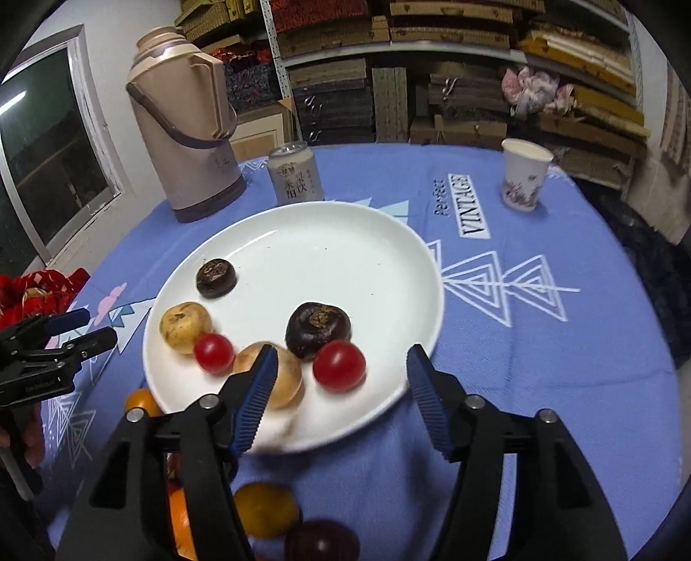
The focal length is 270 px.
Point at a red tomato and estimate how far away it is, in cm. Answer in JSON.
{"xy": [339, 365], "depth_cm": 15.1}
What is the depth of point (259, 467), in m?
0.14
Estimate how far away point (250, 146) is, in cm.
122.7
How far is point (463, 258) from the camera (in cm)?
24.4
